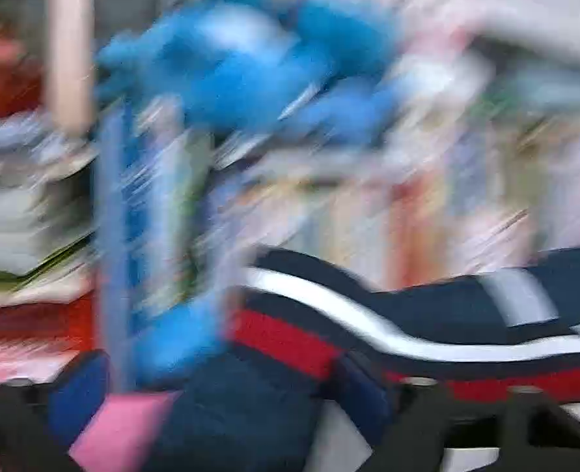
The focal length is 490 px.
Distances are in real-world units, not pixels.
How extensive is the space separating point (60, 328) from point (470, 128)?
54.2cm

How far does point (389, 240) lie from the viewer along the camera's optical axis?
1.836ft

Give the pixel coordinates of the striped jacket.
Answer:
(454,315)

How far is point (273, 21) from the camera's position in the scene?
0.485m

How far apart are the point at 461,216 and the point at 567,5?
576mm

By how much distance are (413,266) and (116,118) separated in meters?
0.364

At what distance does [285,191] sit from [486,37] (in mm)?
485

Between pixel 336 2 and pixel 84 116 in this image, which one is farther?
pixel 336 2

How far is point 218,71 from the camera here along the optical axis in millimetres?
439

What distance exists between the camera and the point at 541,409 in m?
0.085

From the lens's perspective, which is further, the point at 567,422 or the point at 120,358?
the point at 120,358

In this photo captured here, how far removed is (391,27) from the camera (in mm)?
504

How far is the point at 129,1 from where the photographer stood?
566 millimetres

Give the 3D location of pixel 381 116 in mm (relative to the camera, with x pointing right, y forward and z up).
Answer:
(106, 542, 136)

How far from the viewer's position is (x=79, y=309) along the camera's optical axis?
40.8 cm

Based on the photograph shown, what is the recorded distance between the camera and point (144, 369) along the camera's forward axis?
0.445m

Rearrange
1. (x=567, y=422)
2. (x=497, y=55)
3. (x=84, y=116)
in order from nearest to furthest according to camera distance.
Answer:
(x=567, y=422) → (x=84, y=116) → (x=497, y=55)

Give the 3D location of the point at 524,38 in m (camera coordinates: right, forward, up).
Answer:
(0.423, 0.737, 0.342)
